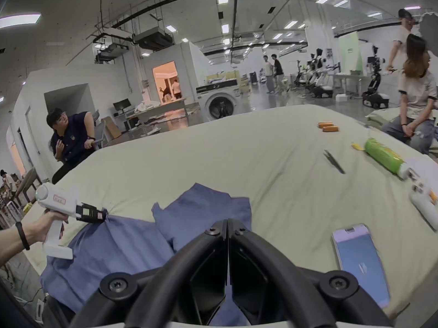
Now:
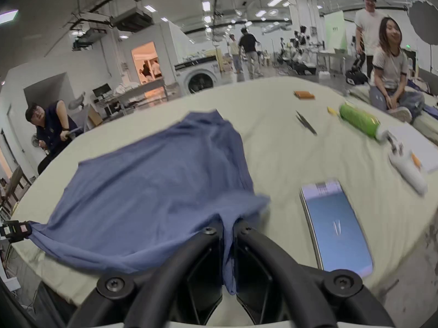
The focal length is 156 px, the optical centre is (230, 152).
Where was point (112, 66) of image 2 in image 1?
[133, 82]
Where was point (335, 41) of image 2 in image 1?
[351, 62]
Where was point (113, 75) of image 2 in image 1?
[134, 91]
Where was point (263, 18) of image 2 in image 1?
[280, 40]
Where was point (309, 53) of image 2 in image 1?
[326, 75]
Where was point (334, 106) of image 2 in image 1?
[359, 141]
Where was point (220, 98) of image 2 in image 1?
[244, 128]
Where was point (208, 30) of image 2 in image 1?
[227, 51]
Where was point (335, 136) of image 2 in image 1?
[361, 175]
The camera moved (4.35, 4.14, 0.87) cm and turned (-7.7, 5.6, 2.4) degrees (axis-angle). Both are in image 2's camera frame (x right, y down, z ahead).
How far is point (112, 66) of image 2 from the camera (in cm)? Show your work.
In image 1: (133, 82)
Lens distortion: too large to triangulate
Estimated depth ≈ 459.5 cm
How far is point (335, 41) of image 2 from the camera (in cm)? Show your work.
In image 1: (351, 62)
Lens distortion: too large to triangulate
Estimated depth ≈ 331.9 cm
